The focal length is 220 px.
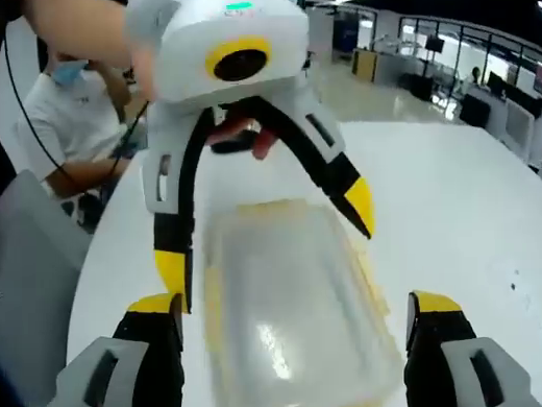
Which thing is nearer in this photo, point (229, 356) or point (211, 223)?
point (229, 356)

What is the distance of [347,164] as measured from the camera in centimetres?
13.9

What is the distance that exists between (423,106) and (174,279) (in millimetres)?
4118

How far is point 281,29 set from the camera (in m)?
0.061

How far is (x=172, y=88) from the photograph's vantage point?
7.5 cm

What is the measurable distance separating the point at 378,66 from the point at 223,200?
181.42 inches

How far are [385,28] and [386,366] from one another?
5.813m

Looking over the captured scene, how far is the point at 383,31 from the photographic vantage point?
343.7 centimetres

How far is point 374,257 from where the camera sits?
22.9 cm

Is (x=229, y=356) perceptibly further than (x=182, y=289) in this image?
Yes

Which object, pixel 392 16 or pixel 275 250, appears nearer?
pixel 275 250

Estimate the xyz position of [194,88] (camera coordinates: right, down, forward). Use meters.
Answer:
(-0.033, -0.047, 0.079)

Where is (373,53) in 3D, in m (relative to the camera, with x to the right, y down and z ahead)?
(1.943, -2.924, 3.236)

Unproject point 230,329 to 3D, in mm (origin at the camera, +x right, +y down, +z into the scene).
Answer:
(-40, 120, 184)

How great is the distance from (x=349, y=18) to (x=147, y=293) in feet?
18.378

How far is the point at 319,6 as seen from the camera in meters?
3.295

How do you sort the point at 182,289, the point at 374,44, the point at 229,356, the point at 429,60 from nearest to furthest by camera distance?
the point at 182,289, the point at 229,356, the point at 429,60, the point at 374,44

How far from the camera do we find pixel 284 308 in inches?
7.80

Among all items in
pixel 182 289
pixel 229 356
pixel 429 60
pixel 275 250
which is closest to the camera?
pixel 182 289

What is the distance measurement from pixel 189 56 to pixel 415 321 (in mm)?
135

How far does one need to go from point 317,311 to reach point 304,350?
0.136 ft

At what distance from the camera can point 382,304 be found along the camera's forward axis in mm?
187

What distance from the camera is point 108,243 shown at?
0.858 ft
